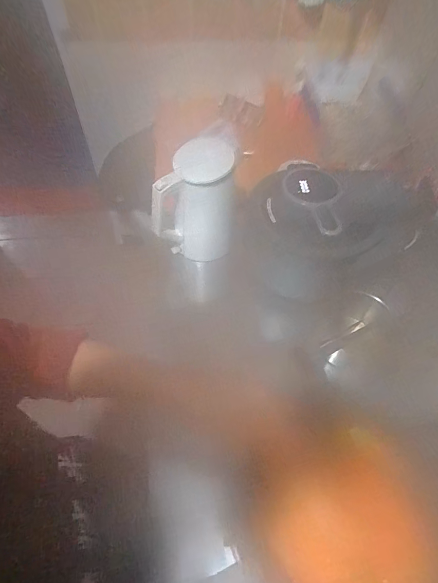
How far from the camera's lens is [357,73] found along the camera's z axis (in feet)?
3.83

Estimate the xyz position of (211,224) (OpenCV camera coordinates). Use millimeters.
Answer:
(-17, -156, 767)

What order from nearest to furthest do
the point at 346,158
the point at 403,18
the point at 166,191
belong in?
the point at 166,191 < the point at 346,158 < the point at 403,18

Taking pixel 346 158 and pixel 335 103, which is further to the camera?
pixel 335 103

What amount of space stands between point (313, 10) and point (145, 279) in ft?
3.24

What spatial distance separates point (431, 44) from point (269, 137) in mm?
577

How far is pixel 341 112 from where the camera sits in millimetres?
1187

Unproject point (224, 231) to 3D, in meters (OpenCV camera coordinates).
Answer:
(0.014, -0.144, 0.795)

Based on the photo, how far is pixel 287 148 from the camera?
1.20 m

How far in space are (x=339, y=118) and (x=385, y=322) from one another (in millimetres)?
834

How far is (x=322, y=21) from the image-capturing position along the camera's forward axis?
1.06 metres

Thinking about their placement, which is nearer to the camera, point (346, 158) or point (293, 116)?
point (346, 158)

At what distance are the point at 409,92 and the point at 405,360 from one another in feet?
3.23

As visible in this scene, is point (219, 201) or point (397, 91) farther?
point (397, 91)

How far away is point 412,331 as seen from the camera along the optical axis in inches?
27.47

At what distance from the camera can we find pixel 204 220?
75.5 centimetres

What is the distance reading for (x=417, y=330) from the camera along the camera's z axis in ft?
2.28

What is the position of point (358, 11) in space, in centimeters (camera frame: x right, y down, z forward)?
(44.8, -90.1, 106.5)

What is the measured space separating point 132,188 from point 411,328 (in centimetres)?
63.4

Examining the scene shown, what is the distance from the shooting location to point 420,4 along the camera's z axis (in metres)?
1.04

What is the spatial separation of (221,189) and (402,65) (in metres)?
0.96

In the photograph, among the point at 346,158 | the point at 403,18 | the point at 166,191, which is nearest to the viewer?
the point at 166,191

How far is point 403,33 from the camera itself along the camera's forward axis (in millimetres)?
1096
